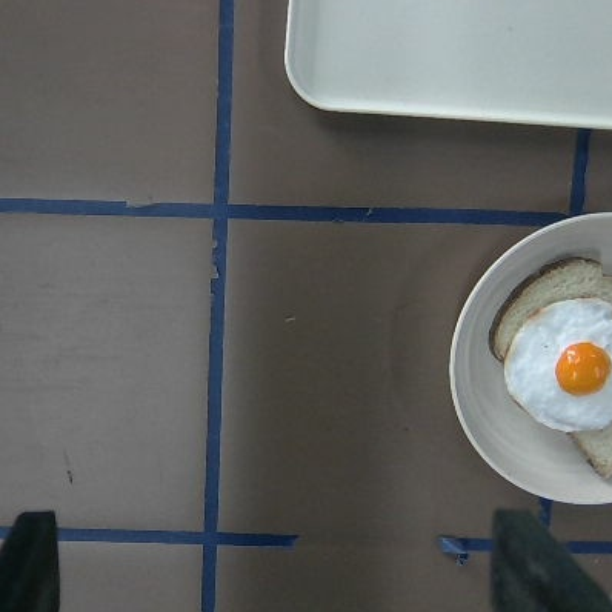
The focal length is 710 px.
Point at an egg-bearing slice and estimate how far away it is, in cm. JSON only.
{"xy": [575, 362], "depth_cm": 46.5}
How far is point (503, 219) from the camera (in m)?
0.483
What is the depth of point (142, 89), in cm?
47.2
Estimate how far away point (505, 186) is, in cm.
48.1
